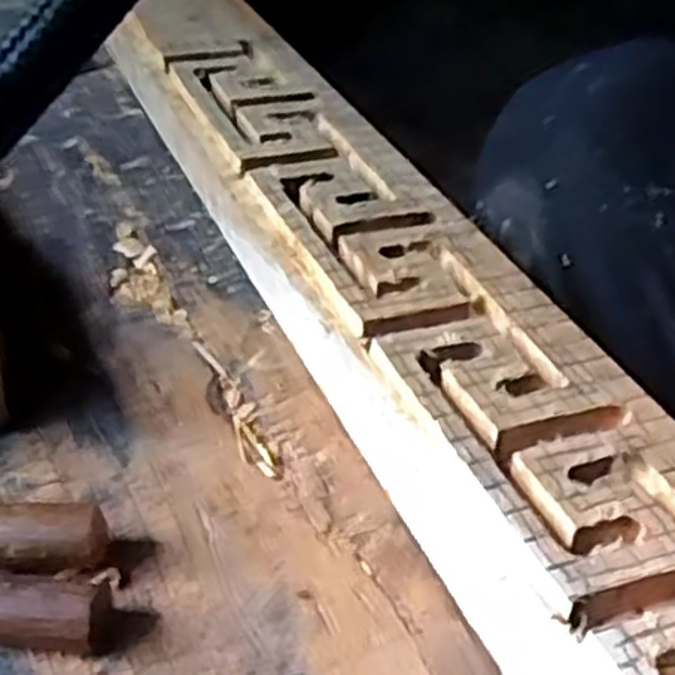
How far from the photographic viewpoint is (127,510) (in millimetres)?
277

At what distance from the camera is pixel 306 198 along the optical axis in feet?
1.257

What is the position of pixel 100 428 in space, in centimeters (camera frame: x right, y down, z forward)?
(-7.9, 3.1, 30.6)

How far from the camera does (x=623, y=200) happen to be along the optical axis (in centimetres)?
32.4

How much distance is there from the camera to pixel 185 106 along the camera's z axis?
0.456 meters

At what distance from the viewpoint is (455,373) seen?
292 millimetres

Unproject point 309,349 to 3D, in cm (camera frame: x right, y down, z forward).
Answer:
(-1.0, 0.5, 33.3)

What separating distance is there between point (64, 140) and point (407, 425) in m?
0.286

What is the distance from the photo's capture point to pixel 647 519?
24.5cm

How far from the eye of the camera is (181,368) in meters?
0.335

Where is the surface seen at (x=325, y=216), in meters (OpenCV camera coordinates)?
(-0.005, -0.046, 0.372)

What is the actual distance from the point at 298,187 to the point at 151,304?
0.078 m

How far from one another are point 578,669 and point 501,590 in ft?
0.092

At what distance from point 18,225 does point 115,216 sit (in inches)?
1.65

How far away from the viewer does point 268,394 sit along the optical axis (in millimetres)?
325

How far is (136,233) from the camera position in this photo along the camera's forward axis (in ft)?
1.358

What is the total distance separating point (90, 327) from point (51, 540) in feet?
0.407
